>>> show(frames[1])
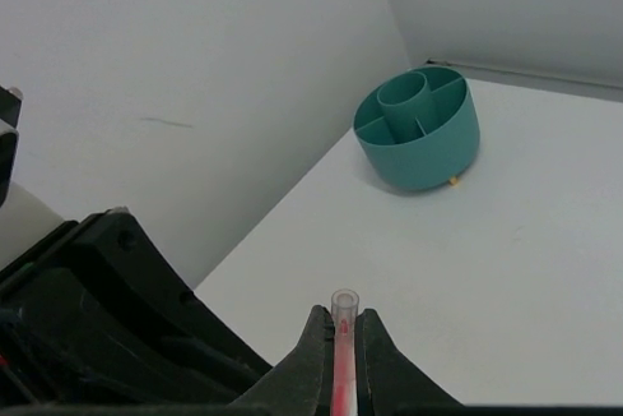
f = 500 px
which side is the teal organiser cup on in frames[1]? Right
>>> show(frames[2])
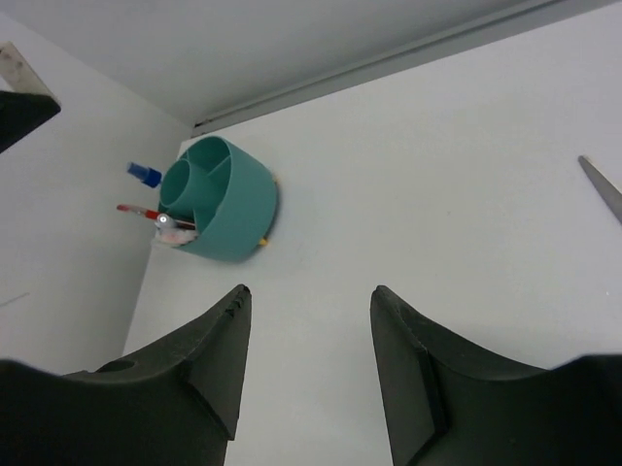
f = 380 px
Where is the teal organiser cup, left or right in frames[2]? Left
